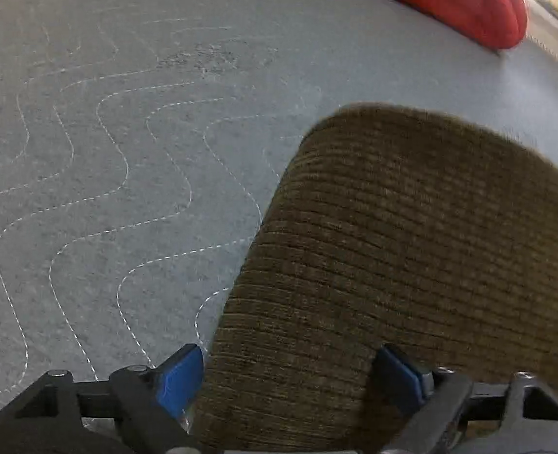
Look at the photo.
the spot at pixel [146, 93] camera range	31.1 cm
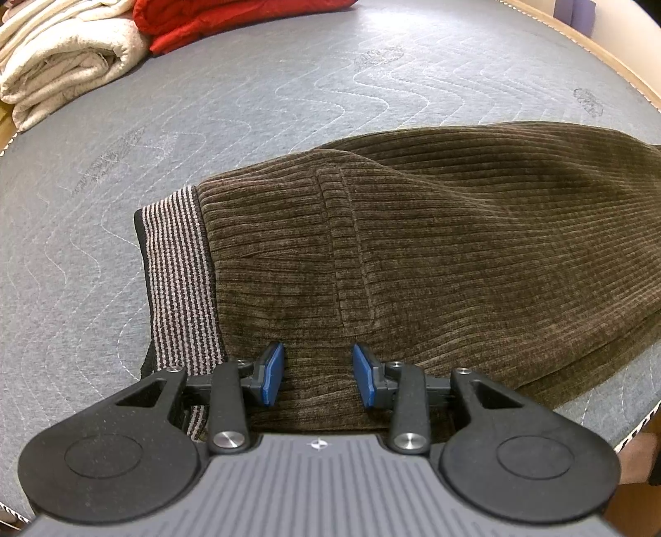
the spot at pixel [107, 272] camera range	25.1 cm
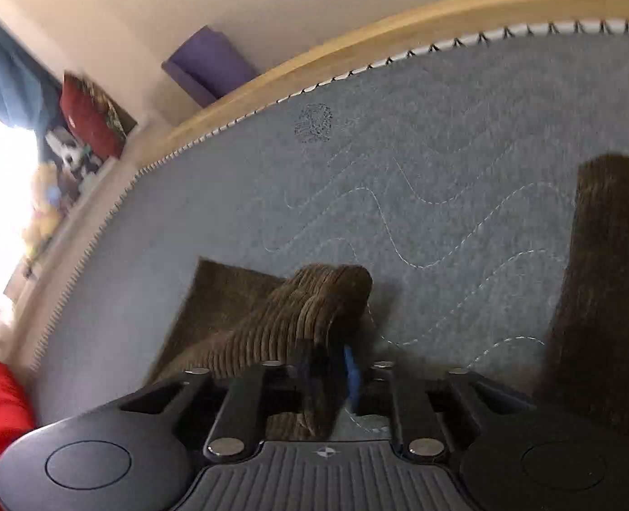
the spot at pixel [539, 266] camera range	15.0 cm
